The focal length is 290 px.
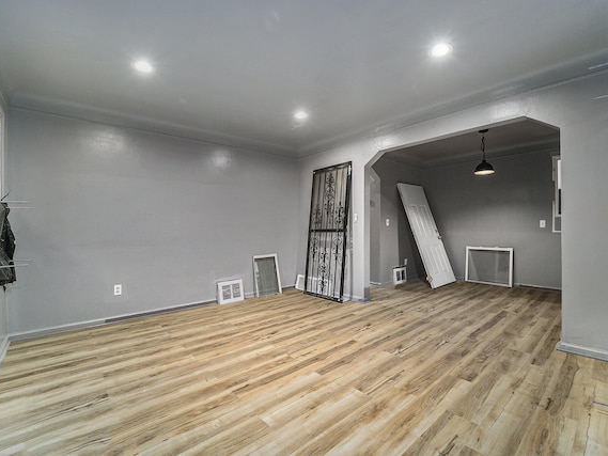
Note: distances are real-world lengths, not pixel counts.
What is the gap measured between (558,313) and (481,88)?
2.92 meters

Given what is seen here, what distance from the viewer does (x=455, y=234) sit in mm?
5875

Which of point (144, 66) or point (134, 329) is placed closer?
point (144, 66)

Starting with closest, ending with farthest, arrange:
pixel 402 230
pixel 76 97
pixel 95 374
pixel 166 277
pixel 95 374
pixel 76 97
pixel 166 277
pixel 402 230

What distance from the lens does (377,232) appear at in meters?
5.29

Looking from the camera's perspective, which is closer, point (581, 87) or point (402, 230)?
point (581, 87)

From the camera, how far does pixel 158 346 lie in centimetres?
288

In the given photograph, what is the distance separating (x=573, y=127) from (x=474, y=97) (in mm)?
907

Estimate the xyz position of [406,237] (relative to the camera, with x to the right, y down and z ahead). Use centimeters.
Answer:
(212, 20, 590)

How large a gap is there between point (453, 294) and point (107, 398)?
460cm

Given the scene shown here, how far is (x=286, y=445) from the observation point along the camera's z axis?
152cm

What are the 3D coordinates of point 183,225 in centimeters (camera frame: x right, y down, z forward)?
(-166, -3, 414)

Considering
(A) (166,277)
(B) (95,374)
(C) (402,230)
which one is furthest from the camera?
(C) (402,230)

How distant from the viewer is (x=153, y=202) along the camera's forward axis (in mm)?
3921

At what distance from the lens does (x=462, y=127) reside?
10.5 ft

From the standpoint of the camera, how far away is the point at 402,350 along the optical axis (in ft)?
8.57

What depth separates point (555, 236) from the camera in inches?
184

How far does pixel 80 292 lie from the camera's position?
3421 mm

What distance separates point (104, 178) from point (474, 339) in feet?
14.7

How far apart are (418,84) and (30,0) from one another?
9.55 feet

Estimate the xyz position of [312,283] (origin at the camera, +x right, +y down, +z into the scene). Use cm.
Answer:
(16, 93, 488)

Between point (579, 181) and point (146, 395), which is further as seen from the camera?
point (579, 181)

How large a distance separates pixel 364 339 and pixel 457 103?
2698mm
